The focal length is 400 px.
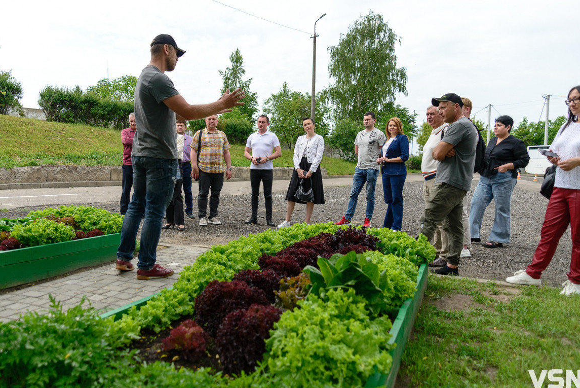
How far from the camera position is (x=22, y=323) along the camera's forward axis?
6.33ft

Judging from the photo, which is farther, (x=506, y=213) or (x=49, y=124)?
(x=49, y=124)

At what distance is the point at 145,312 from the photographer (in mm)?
2501

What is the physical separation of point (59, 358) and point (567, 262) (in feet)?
20.8

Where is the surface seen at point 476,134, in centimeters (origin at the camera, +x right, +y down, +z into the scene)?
(226, -73, 485)

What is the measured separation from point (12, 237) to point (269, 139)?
4.90m

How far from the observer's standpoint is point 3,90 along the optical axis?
23.0 metres

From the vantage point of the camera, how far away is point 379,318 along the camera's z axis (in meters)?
2.34

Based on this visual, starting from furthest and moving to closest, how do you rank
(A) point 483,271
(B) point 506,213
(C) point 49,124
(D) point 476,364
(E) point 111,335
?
(C) point 49,124, (B) point 506,213, (A) point 483,271, (D) point 476,364, (E) point 111,335

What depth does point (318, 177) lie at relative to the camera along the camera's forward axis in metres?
7.57

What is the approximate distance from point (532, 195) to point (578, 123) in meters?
16.2

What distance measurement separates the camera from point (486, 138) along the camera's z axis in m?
77.0

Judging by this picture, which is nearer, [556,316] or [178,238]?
[556,316]

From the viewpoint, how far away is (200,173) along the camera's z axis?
25.4ft

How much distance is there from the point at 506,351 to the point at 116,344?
252 cm

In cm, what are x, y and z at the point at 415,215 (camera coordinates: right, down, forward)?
(327, 55, 1042)

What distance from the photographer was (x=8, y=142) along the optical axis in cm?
1731

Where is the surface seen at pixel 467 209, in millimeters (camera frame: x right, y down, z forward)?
(2580, 220, 5797)

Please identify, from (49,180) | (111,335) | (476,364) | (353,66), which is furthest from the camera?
(353,66)

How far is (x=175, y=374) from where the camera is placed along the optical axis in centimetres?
171

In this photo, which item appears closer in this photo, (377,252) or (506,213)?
(377,252)

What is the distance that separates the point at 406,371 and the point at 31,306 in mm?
3065

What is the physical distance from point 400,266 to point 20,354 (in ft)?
8.95
